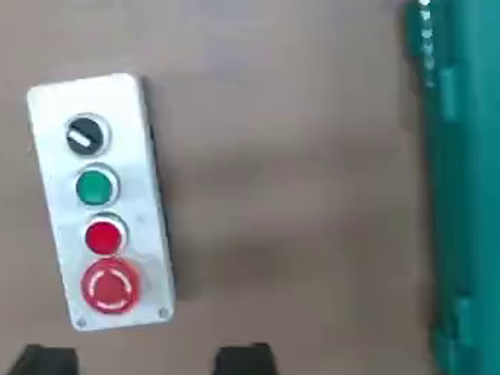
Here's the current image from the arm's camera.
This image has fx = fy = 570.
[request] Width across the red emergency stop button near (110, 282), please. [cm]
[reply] Around 3.7 cm, I'd say.
